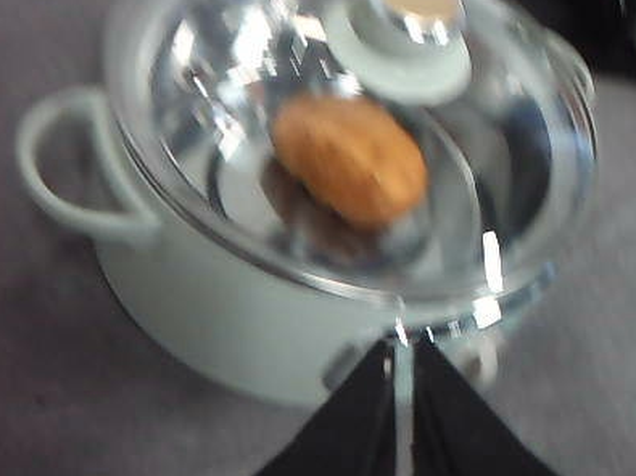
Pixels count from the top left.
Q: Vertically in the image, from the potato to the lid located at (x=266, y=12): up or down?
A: up
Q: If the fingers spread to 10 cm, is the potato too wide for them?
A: no
